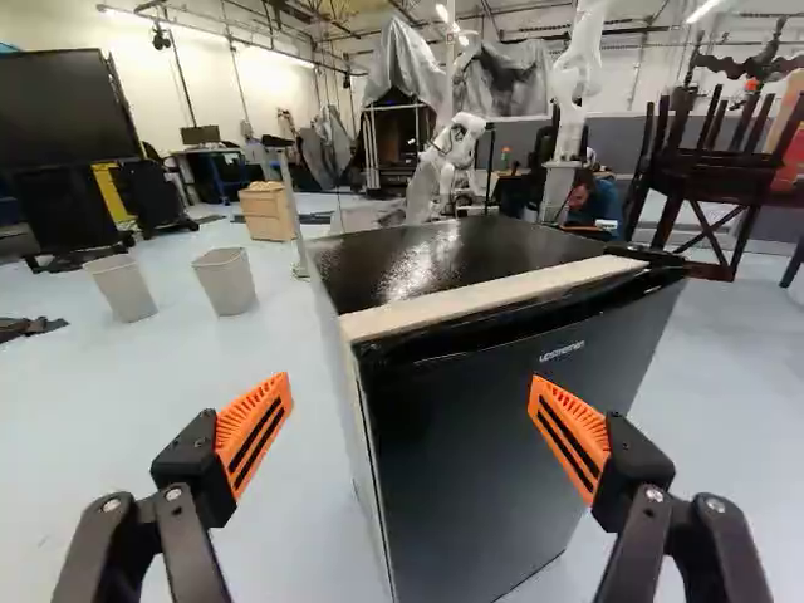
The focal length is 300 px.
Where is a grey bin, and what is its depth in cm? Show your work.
Pixel: (123, 287)
Edge pixels: (106, 256), (137, 319)
Size in the image = √((137 - 106)² + (319 - 256)²) = 70 px
Actual size ≈ 44.3 cm
Distance = focal length · actual size / size in the image = 300 · 44.3 / 70 = 189.9 cm
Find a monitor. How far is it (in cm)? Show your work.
Pixel: (199, 133)
Edge pixels: (181, 137), (219, 133)
Size in the image = √((219 - 181)² + (137 - 133)²) = 38 px
Actual size ≈ 65.4 cm
Distance = focal length · actual size / size in the image = 300 · 65.4 / 38 = 516.3 cm
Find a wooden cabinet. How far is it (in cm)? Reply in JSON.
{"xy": [266, 211], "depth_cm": 323.5}
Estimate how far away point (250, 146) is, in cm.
608.6
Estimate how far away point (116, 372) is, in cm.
149.8
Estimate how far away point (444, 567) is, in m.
0.504
